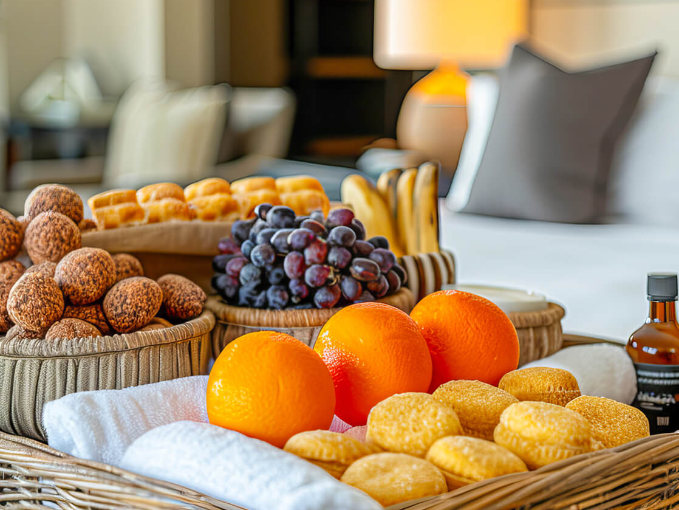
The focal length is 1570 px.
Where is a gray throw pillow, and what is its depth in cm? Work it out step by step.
Location: (554, 138)
Opposite edges: (498, 214), (653, 53)
Span in the image = √((653 - 498)² + (214 - 53)²) = 223 px
Actual span ≈ 51.4 cm
Depth = focal length · actual span / span in the image = 1570 · 51.4 / 223 = 361.9 cm
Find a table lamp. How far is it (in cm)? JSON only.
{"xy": [443, 44], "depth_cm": 446.3}
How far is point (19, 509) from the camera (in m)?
1.665
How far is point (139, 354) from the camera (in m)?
1.785
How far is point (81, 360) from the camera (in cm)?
176.5
